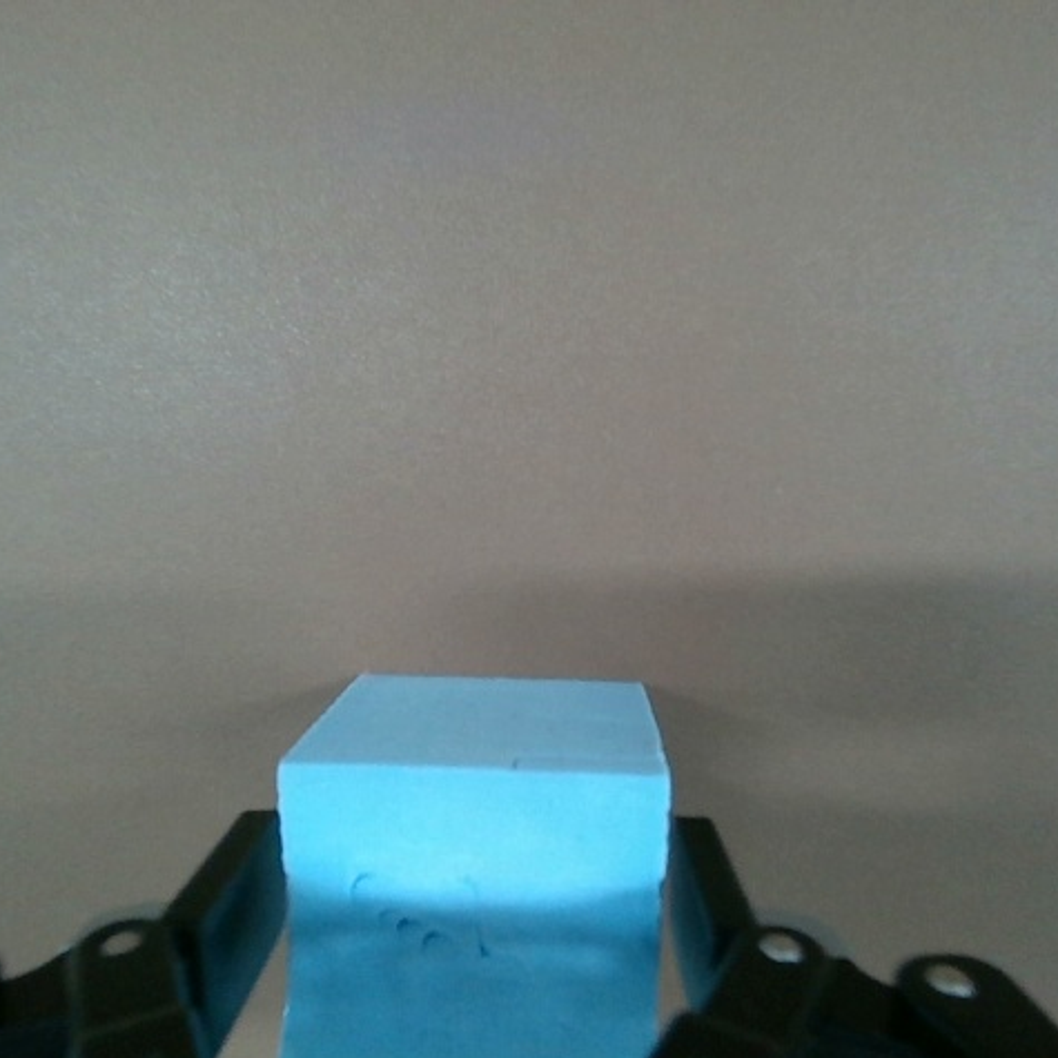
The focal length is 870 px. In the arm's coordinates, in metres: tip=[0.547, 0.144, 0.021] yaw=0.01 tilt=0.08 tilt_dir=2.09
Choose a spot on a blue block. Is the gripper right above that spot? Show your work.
Blue block: at (473, 836)
Spot straight below the gripper: (483, 851)
Offset right in the picture ≈ 0.002 m
Offset up in the picture ≈ 0.014 m
Picture right, in the arm's axes = (cos(yaw), sin(yaw)) = (cos(0.01), sin(0.01)) = (1.000, 0.010)
Picture up, in the arm's axes = (-sin(yaw), cos(yaw)) = (-0.010, 1.000)
Move = offset right × picture right + offset up × picture up = 0.002 × (1.000, 0.010) + 0.014 × (-0.010, 1.000) = (0.002, 0.014) m
New position = tip + move = (0.547, 0.144) + (0.002, 0.014) = (0.549, 0.158) m
Distance to move = √(0.002² + 0.014²) = 0.014 m
Lined up (within 0.02 m)? 0.014 < 0.02, so yes
